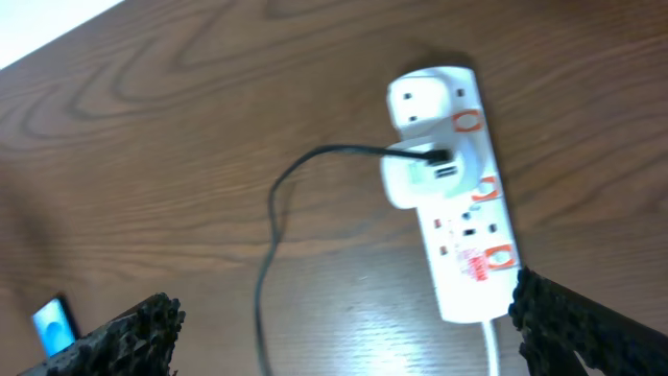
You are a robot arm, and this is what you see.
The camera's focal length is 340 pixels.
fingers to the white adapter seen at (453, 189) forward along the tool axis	14.6 cm
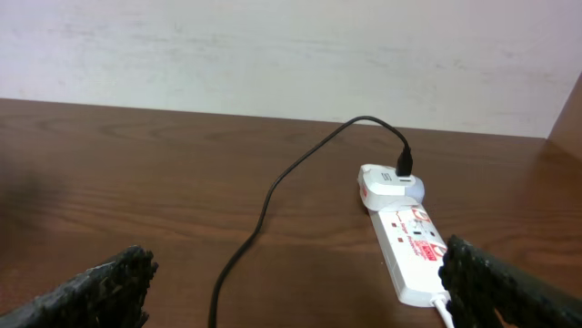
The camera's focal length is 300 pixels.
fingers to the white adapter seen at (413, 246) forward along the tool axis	15.8 cm
